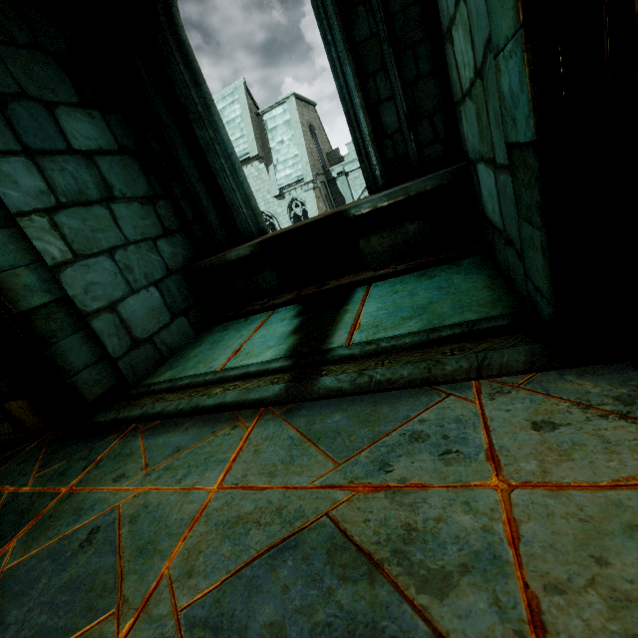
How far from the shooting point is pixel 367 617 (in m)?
0.79

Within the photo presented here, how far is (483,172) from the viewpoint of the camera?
203 cm

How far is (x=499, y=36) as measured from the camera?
1178mm

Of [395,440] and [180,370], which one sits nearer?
[395,440]

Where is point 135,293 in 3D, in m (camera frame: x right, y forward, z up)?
(-1.75, 3.04, 0.24)

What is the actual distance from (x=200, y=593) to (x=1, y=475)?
236 cm

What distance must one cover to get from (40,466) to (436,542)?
266 centimetres

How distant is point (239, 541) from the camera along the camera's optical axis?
1112mm

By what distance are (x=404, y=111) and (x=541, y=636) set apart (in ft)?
10.5

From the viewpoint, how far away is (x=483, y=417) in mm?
1210

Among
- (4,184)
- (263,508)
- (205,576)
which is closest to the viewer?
(205,576)

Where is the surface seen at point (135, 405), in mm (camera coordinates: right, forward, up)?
(-1461, 2533, -685)

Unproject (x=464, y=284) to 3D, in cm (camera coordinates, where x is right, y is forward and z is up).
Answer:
(102, 225, 24)

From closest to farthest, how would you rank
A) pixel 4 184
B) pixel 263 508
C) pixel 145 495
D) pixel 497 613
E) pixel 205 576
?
pixel 497 613
pixel 205 576
pixel 263 508
pixel 145 495
pixel 4 184

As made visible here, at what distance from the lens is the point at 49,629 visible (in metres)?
1.08

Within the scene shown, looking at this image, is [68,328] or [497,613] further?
[68,328]

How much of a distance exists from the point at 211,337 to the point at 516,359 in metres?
2.83

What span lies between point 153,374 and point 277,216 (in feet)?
86.2

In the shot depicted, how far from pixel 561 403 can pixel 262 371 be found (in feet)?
5.34

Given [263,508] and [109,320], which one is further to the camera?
[109,320]

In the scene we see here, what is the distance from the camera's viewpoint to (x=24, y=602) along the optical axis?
3.99 ft

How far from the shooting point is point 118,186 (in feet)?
10.2

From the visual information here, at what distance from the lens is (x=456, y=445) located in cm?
115
